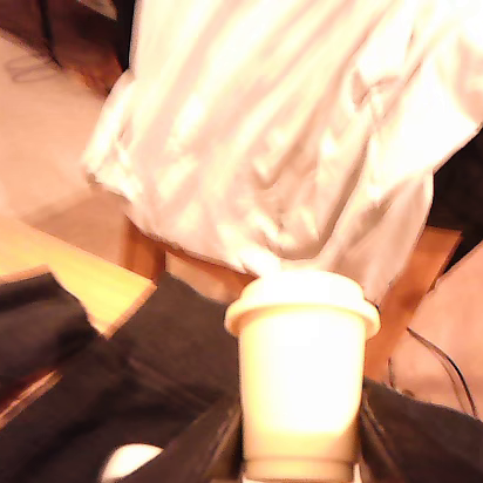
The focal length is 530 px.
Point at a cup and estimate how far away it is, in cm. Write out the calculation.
Position in the image: (303, 325)
Endpoints: (302, 271), (302, 481)
Size in the image = 481 - 271 = 210 px
Actual size ≈ 4.5 cm
Depth = focal length · actual size / size in the image = 530 · 4.5 / 210 = 11.4 cm
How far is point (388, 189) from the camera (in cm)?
37.4
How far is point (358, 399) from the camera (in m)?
0.120
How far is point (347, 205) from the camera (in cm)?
40.4
